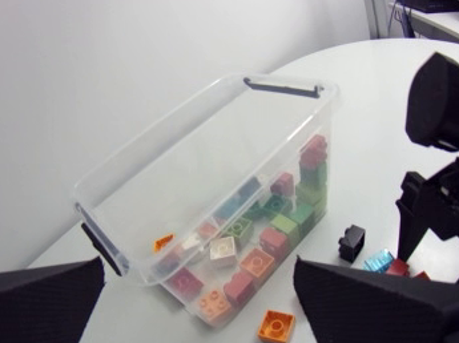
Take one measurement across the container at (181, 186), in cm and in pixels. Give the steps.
Actual size ≈ 22.9 cm
Edges: (173, 110), (284, 257)
Size in the image = √((284 − 173)² + (257 − 110)²) = 184 px
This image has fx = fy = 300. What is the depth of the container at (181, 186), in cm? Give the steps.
Depth = focal length × actual size ÷ size in the image = 300 × 22.9 ÷ 184 = 37.3 cm
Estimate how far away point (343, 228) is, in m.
0.36
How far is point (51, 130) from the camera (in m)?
0.53
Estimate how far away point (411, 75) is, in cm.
56.6
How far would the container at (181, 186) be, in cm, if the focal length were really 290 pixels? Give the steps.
Depth = focal length × actual size ÷ size in the image = 290 × 22.9 ÷ 184 = 36.1 cm
